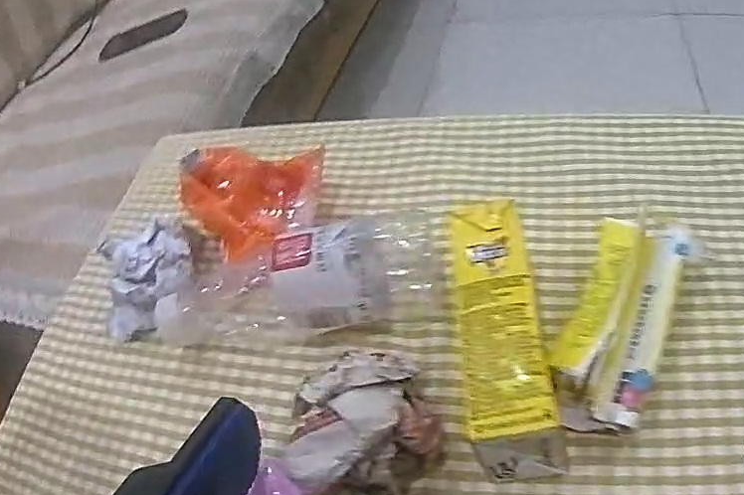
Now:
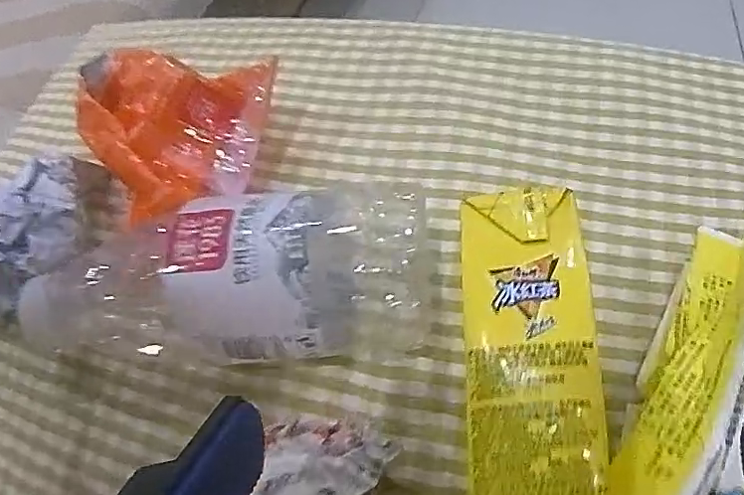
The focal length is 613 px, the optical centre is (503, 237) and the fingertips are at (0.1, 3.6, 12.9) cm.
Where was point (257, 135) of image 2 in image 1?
[314, 201]
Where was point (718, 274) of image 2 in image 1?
[619, 244]
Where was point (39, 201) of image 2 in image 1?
[162, 248]
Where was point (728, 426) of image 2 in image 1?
[632, 334]
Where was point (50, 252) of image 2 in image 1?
[172, 282]
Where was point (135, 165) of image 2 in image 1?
[231, 222]
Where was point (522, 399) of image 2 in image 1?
[488, 305]
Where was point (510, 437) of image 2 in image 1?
[482, 324]
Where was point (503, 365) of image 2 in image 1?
[477, 290]
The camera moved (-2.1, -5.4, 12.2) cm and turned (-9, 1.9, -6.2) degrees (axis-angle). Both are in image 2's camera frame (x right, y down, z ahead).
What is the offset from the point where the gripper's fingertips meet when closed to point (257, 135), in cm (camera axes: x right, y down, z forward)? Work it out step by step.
In image 1: (314, 201)
Lens distortion: too large to triangulate
Depth by eye ≈ 25.1 cm
Right of the camera ≈ -10.8 cm
Down from the camera ≈ -4.5 cm
Offset = (right, down, depth) - fingertips = (-10.8, -4.5, 25.1) - (0.1, 3.6, 12.9) = (-10.9, -8.1, 12.2) cm
Between the fingers? no
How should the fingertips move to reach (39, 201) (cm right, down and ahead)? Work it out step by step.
In image 1: (162, 248)
Lens distortion: too large to triangulate
Depth by eye ≈ 21.1 cm
Right of the camera ≈ -20.3 cm
Down from the camera ≈ -1.6 cm
Offset = (right, down, depth) - fingertips = (-20.3, -1.6, 21.1) - (0.1, 3.6, 12.9) = (-20.4, -5.2, 8.2) cm
Between the fingers? no
